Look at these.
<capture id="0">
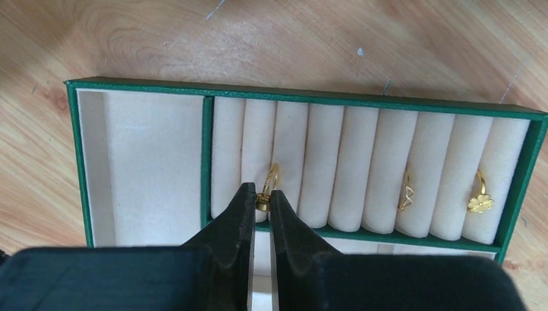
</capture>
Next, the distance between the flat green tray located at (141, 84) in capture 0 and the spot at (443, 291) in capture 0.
15.0 cm

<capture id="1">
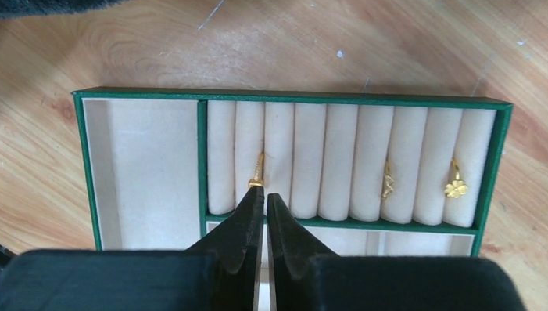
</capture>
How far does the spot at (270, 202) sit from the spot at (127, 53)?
12.5 cm

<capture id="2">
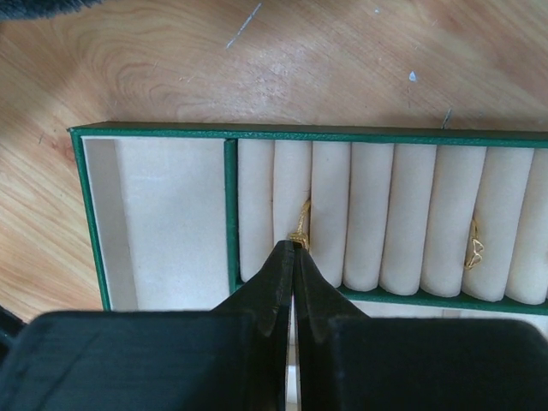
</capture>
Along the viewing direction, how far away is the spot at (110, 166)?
17.4 cm

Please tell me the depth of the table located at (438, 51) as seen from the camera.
13.9 cm

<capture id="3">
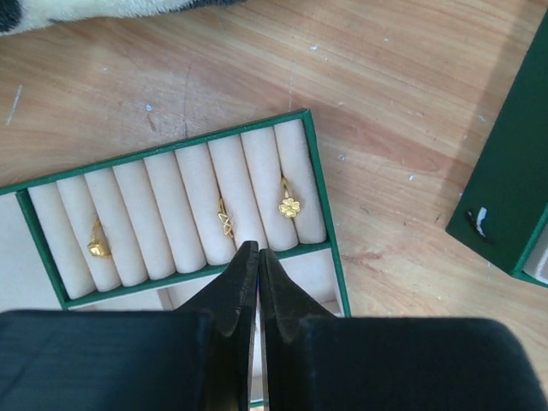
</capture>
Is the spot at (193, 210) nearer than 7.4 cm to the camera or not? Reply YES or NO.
NO

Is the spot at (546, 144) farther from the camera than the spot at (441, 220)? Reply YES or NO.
NO

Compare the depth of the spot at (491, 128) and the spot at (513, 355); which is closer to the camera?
the spot at (513, 355)

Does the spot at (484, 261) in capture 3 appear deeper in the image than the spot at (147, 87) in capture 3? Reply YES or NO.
YES

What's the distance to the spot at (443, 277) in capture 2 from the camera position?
14.5 cm

